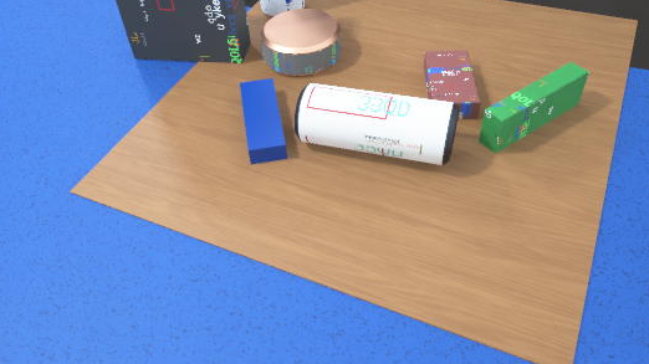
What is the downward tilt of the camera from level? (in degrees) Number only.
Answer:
46
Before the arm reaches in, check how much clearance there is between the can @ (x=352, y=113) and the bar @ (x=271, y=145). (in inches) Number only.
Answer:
0.4
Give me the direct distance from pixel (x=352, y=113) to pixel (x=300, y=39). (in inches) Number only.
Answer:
5.8
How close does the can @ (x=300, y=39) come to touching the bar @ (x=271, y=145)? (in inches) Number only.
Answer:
1.0
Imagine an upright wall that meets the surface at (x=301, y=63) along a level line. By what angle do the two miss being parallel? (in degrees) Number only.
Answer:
0
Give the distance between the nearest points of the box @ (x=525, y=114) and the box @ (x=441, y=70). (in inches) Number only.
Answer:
0.9
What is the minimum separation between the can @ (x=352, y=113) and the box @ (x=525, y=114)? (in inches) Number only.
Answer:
0.8
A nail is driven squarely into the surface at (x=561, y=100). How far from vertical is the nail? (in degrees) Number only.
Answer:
90
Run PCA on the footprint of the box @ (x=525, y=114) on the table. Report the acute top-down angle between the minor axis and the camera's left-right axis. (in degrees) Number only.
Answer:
57
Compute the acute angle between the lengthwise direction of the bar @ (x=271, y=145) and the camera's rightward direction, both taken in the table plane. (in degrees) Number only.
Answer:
80
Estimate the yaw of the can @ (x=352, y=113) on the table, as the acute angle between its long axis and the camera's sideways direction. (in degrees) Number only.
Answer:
17
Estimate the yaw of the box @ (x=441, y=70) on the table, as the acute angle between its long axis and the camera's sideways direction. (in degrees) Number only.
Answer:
89
